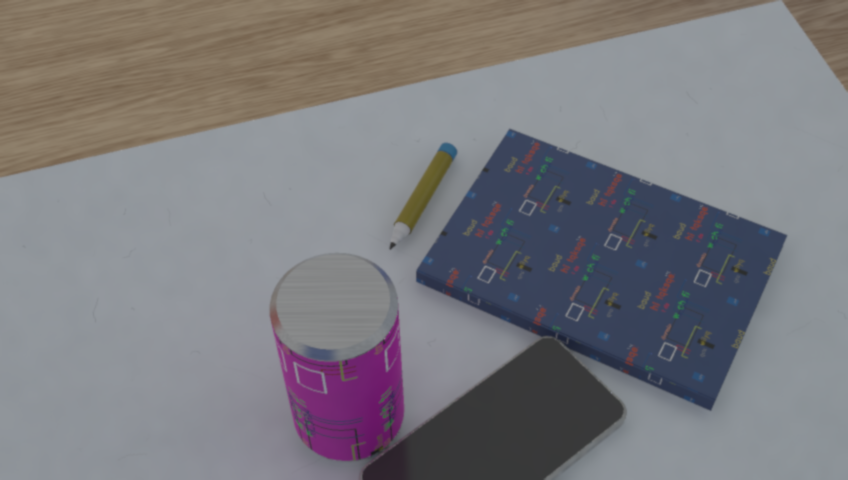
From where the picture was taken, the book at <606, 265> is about 0.729 meters away.
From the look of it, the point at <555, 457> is 0.656 meters from the camera.
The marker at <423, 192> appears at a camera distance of 0.767 meters.
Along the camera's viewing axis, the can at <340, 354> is 0.569 meters out.
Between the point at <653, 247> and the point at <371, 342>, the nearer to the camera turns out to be the point at <371, 342>.
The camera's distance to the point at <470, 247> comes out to 0.739 meters.
